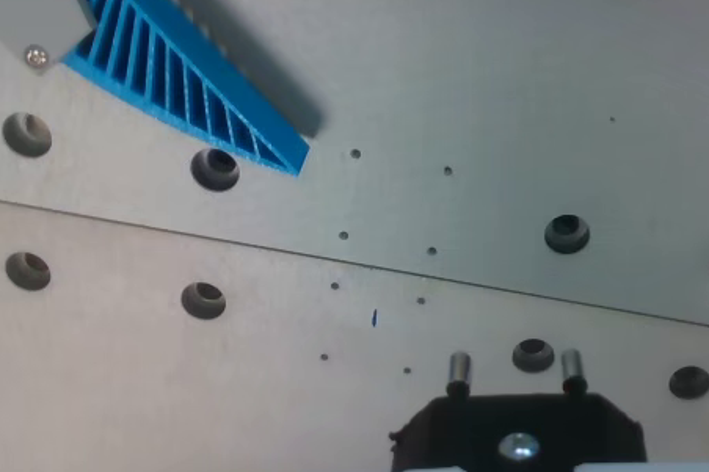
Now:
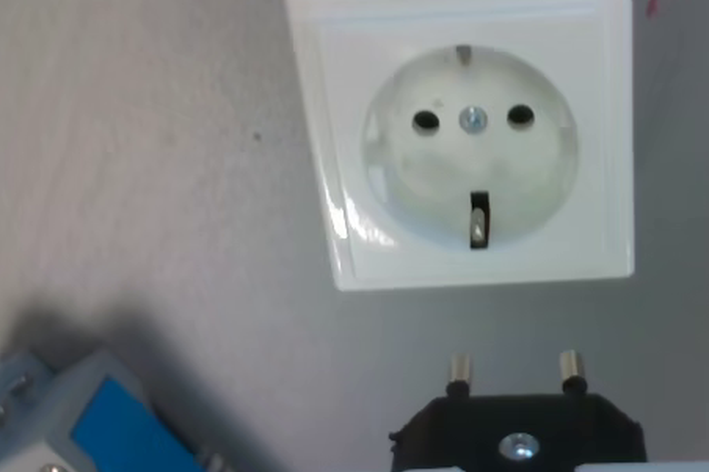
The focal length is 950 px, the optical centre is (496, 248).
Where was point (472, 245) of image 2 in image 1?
out of view
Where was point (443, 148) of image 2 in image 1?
out of view
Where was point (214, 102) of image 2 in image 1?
out of view
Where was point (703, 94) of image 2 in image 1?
out of view
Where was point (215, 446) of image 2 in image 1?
out of view
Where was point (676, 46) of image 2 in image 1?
out of view
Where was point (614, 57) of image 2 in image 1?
out of view
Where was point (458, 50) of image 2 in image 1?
out of view
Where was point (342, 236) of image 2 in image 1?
out of view
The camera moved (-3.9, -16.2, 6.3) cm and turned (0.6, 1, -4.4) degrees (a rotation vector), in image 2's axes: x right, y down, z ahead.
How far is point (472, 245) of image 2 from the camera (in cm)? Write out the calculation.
In image 1: out of view, so can't triangulate
Depth by eye ≈ 18.3 cm
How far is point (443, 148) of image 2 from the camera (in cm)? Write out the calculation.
In image 1: out of view, so can't triangulate
Depth by eye ≈ 19.2 cm
